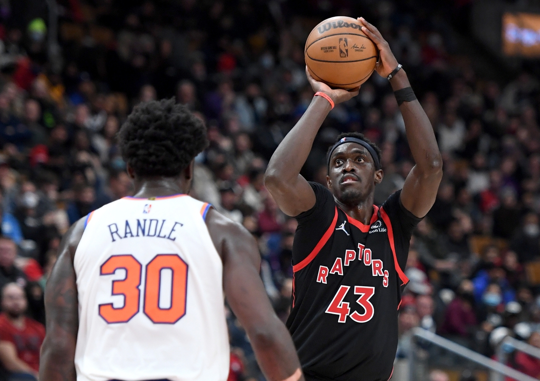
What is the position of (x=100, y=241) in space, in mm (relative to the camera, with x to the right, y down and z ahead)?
(-680, 203, 5590)

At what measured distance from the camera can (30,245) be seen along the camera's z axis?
16422 mm

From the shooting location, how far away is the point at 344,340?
7.39 meters

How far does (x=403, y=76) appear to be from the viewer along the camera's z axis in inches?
324

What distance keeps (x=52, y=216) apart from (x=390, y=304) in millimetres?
9665

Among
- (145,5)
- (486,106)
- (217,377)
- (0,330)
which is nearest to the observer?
(217,377)

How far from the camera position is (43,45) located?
74.9 ft

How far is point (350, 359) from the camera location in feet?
24.1

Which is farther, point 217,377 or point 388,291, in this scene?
point 388,291

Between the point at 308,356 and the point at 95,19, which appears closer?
the point at 308,356

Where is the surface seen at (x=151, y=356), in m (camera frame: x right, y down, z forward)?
(-0.45, 0.63, 5.25)

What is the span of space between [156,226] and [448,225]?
71.1ft

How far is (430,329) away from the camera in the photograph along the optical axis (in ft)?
64.9

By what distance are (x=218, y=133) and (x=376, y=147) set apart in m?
14.9

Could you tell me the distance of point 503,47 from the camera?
3731 cm

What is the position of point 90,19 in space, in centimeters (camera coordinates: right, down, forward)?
(-354, -336, 2734)

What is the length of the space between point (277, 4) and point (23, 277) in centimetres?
1929

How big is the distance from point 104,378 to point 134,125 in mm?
1176

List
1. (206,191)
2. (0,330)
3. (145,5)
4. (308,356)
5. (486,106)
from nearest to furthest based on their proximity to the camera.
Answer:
(308,356) < (0,330) < (206,191) < (145,5) < (486,106)

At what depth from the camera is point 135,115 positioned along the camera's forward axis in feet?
19.6

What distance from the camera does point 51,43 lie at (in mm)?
24094

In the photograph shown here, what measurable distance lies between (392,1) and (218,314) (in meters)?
32.9

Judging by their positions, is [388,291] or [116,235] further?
[388,291]
